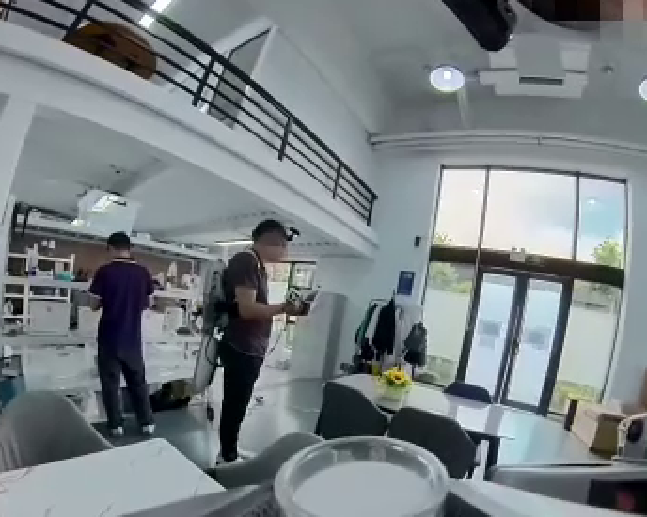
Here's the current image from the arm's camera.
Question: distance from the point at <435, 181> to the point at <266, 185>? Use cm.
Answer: Roughly 370.7 cm.

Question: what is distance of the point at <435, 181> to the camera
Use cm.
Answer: Roughly 571.9 cm.

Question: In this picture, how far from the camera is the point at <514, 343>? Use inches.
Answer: Roughly 164.9 in.

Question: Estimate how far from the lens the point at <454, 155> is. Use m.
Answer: Roughly 5.652 m.

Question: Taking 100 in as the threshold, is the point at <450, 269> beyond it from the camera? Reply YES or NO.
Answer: YES.

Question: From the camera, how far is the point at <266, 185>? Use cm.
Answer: Roughly 360.5 cm.

